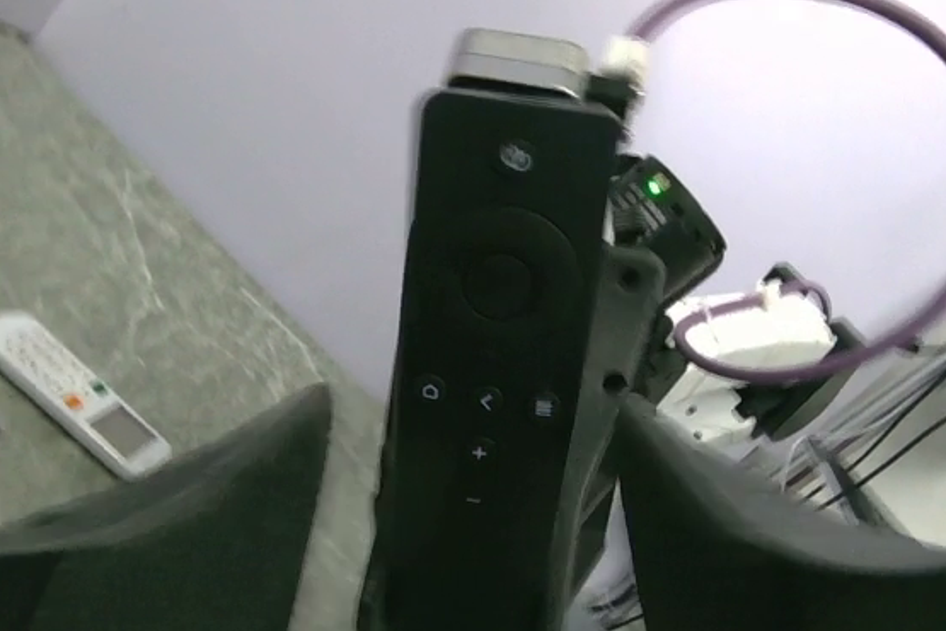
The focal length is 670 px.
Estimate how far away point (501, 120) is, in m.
0.12
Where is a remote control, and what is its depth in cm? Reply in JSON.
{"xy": [517, 162], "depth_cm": 12.2}
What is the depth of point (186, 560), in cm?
8.2
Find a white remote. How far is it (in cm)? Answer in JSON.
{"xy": [19, 347], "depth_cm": 43.9}
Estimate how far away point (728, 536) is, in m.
0.07
